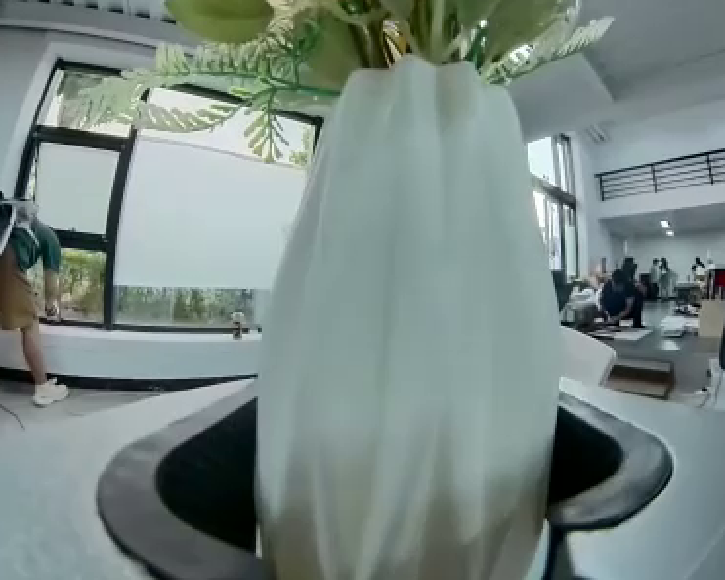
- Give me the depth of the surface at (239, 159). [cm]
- Around 253.9 centimeters.
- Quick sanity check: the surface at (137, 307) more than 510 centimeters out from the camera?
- No
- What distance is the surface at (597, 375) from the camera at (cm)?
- Depth: 39.3 centimeters.
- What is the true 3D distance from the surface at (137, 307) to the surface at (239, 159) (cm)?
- About 159.3 centimeters.
